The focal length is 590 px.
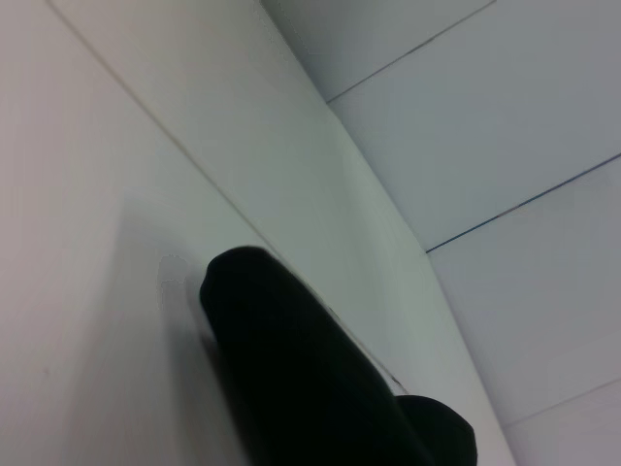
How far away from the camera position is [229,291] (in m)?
0.252

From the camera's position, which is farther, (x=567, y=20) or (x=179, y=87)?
(x=567, y=20)

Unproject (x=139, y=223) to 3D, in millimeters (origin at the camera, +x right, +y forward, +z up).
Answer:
(-70, 251, 6)

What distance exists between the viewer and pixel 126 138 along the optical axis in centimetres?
28.1

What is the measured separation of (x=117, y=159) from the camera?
0.862 feet

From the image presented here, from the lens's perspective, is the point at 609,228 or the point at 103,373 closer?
the point at 103,373

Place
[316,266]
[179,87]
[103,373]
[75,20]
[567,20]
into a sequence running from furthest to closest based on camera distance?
[567,20] → [316,266] → [179,87] → [75,20] → [103,373]

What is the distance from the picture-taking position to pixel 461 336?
1.055 m

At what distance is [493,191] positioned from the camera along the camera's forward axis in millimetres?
1125

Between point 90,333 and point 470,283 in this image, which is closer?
point 90,333

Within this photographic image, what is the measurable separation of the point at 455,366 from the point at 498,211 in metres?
0.426

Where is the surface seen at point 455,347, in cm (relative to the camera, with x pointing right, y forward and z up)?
(23.5, 92.0, -17.1)

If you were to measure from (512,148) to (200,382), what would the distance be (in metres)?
0.967

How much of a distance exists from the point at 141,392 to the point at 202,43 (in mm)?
351

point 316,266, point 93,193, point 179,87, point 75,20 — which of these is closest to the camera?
point 93,193

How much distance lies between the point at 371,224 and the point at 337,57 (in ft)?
1.050

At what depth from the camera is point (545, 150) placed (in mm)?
1083

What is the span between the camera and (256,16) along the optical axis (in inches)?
30.23

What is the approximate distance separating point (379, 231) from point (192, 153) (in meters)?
0.506

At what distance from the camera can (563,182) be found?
3.675ft

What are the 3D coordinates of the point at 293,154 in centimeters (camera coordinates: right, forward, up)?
(-1.0, 58.1, 8.1)

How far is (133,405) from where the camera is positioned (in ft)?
0.629

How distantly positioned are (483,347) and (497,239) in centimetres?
22.1
